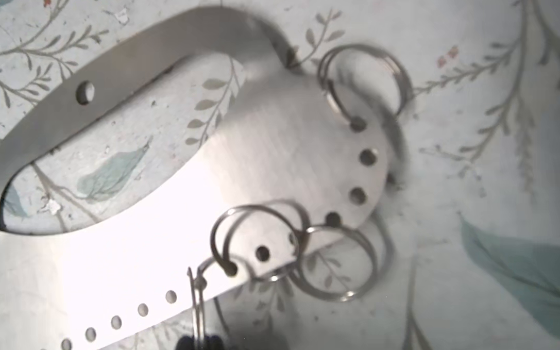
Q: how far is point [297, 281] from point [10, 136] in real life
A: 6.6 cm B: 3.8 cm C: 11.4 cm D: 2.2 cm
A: C
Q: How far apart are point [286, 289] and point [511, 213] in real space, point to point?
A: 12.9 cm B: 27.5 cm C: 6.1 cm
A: C
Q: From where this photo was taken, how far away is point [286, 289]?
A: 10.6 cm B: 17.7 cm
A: A
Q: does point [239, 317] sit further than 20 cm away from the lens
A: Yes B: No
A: B
